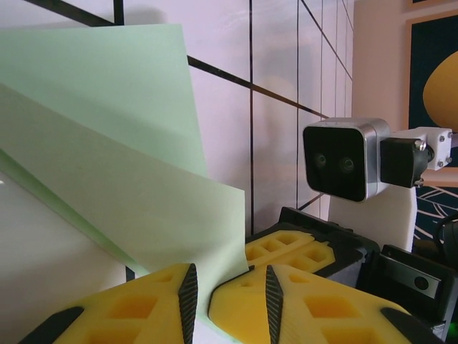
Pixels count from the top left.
[request] How far above or below the gripper's pointing line is the paper located at [118, 80] in the wrist camera image, in cm? Digits only. Use signs: + is down.
[reply] -5.9
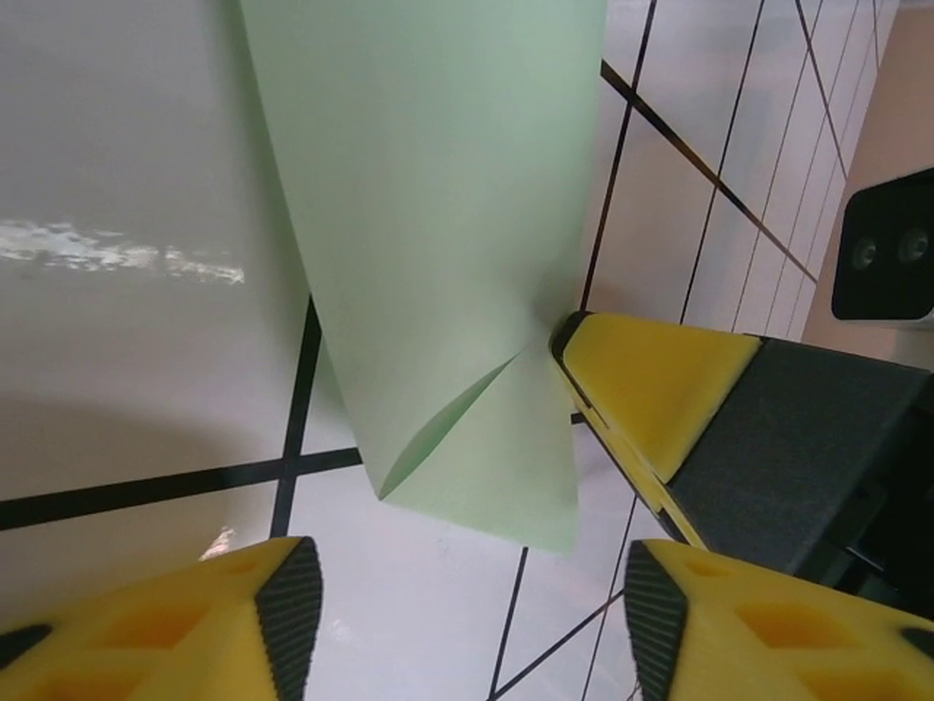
[request] How far above or below the gripper's pointing line is the paper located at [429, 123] in the wrist camera image, in cm? Digits only. Positive means down.
[reply] -6.3
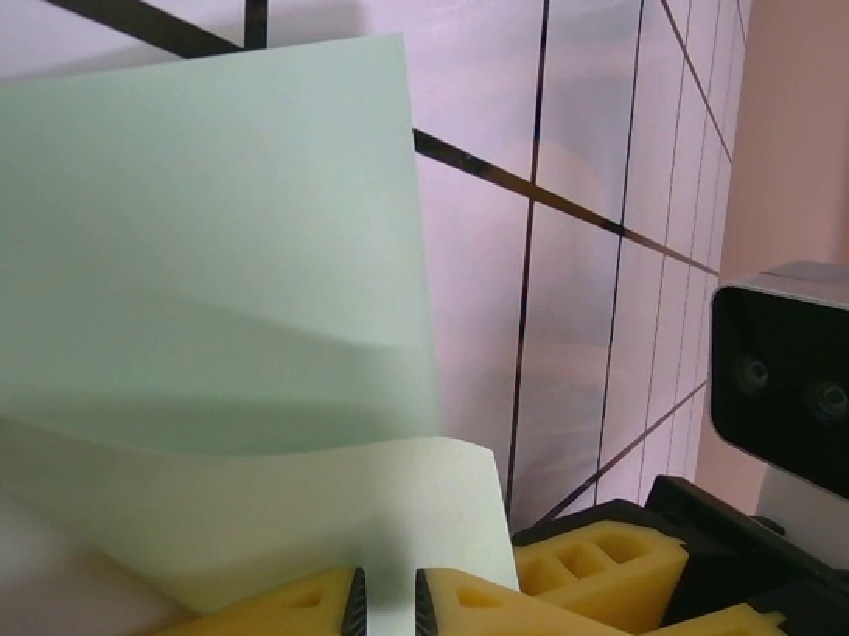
[request] How far above or below the gripper's pointing line is the paper sheet located at [157, 272] in the wrist camera image, in cm? Digits only. Count down as positive.
[reply] -5.1
